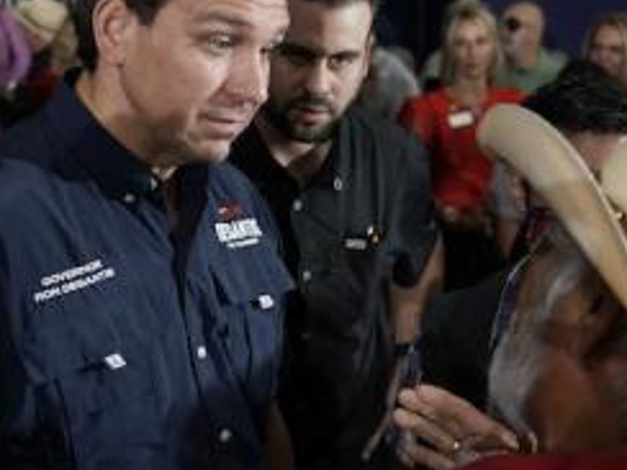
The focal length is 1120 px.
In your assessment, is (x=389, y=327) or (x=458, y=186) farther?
(x=458, y=186)

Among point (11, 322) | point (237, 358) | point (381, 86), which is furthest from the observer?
point (381, 86)

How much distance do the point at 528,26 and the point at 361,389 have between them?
10.8 feet

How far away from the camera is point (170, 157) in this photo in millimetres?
1586

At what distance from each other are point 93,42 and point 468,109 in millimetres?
2631

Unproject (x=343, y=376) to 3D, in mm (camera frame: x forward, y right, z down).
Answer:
(2473, 64, 313)

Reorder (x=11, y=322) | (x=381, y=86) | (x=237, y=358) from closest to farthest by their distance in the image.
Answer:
(x=11, y=322) < (x=237, y=358) < (x=381, y=86)

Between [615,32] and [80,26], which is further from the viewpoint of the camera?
[615,32]

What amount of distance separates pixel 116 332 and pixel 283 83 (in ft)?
3.87

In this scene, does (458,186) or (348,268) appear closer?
(348,268)

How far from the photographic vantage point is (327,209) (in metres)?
2.57

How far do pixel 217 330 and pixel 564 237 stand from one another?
0.61 m

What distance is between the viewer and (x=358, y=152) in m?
2.69

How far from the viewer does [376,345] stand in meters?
2.58

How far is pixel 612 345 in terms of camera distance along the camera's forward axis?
107 centimetres

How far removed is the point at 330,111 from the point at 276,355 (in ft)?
3.06

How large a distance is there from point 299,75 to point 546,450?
1.56m

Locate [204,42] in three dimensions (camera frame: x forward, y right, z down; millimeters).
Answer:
(1561, -153, -268)

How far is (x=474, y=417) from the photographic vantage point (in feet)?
4.90

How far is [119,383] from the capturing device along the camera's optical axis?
1453 millimetres

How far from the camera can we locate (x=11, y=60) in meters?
5.76

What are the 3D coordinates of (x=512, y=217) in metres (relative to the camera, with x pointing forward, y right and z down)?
(3.36, 0.59, -0.05)

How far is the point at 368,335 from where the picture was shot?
101 inches
